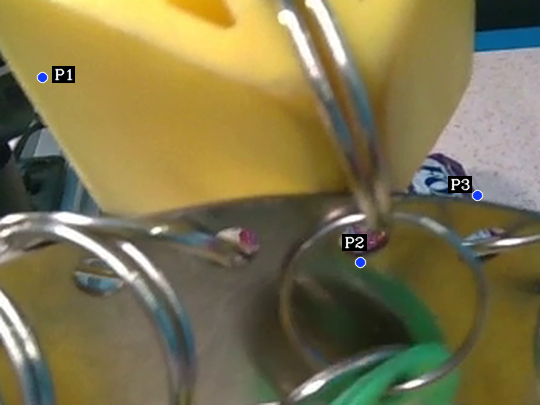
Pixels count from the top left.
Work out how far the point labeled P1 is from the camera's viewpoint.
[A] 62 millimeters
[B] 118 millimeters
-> A
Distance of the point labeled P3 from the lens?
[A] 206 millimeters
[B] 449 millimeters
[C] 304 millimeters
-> B
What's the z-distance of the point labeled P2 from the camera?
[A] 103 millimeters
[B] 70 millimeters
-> B
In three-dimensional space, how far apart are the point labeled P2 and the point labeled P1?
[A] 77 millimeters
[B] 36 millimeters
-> B
